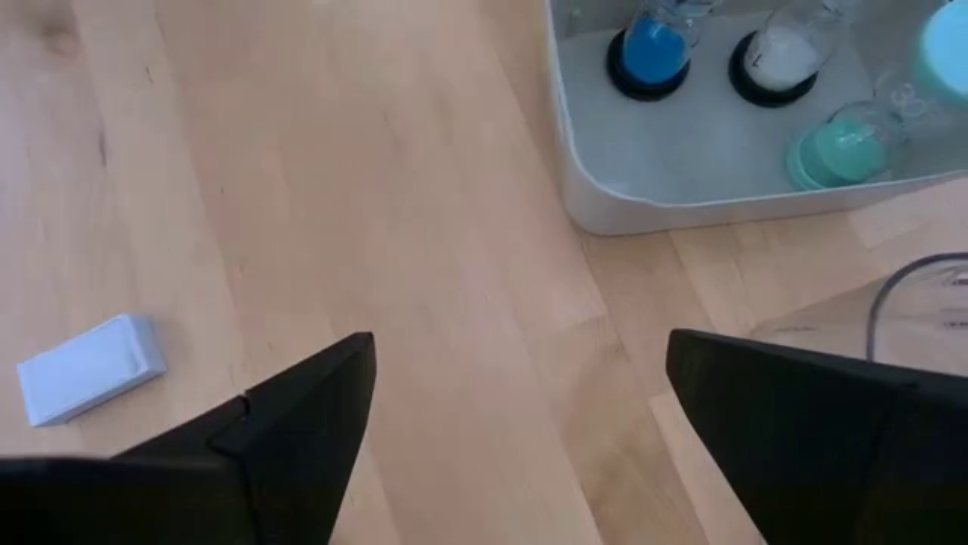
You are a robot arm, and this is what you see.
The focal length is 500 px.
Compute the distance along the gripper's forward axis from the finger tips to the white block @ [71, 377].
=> 0.117 m
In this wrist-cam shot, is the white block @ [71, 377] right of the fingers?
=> no
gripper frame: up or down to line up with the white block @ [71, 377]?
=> down
